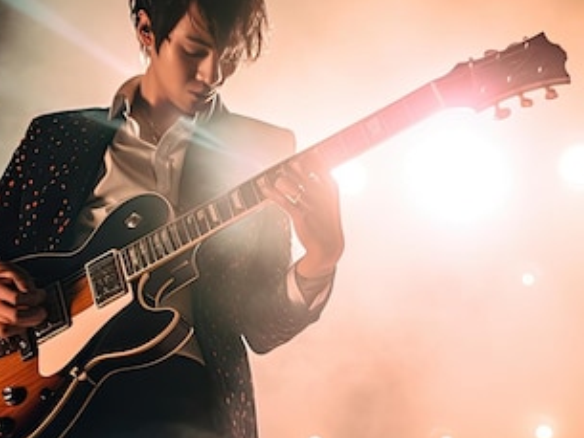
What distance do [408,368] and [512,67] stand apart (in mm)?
3150

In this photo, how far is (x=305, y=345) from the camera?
185 inches

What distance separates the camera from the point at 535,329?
456cm

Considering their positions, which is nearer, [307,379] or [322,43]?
[322,43]

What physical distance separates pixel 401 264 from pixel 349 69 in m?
1.41

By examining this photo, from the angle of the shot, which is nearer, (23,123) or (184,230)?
(184,230)

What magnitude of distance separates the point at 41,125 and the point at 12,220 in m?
0.36

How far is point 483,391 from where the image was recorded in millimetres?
4659

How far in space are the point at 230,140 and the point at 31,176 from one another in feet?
2.25

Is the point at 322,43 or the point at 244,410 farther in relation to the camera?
the point at 322,43

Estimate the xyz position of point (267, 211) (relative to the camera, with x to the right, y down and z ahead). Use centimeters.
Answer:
(-8, -3, 200)

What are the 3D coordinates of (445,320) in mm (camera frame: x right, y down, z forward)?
(1079, 721, 4609)

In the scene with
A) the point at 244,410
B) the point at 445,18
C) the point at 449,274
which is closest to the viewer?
the point at 244,410

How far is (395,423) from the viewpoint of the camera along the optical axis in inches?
189

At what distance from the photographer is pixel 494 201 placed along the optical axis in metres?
4.18

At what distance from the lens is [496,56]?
1960mm

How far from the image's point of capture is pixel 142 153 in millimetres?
2059

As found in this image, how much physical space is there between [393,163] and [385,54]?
690mm

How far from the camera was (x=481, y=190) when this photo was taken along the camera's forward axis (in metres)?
4.13

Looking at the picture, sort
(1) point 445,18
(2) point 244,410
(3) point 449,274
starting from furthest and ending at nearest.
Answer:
(3) point 449,274
(1) point 445,18
(2) point 244,410

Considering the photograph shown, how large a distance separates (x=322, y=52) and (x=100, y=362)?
2.84 metres

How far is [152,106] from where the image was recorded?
2.16 m

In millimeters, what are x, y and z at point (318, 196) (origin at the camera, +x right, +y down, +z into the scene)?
(74, -67, 1825)
